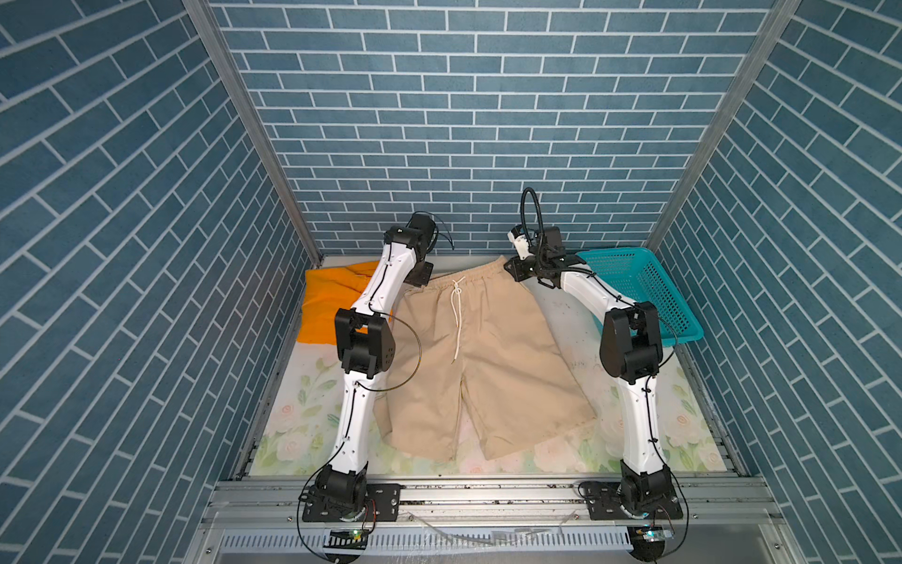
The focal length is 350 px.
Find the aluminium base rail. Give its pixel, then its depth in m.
(440, 521), 0.738 m
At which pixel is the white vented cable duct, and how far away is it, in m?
(394, 540), 0.712 m
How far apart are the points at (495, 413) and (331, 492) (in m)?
0.400
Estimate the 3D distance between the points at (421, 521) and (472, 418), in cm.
24.2
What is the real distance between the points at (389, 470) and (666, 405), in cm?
71.7
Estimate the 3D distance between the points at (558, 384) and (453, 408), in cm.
28.6
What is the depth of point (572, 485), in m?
0.785
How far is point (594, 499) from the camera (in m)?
0.745
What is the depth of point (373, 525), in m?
0.720
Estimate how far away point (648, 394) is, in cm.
62.9
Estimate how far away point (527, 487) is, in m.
0.785
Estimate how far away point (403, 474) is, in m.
0.813
